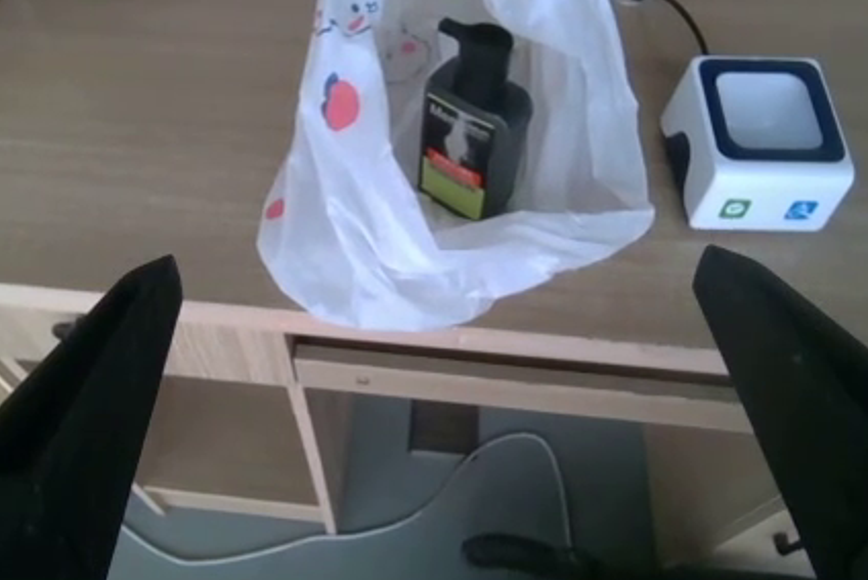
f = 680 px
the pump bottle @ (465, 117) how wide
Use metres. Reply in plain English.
The real width of the pump bottle @ (465, 117) is roughly 0.07 m.
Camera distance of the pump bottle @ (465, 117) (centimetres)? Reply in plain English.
The pump bottle @ (465, 117) appears at a camera distance of 42 cm.
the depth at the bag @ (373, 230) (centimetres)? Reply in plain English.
Seen from the camera, the bag @ (373, 230) lies at a depth of 37 cm.
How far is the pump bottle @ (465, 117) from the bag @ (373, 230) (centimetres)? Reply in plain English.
The pump bottle @ (465, 117) and the bag @ (373, 230) sit about 11 cm from each other.
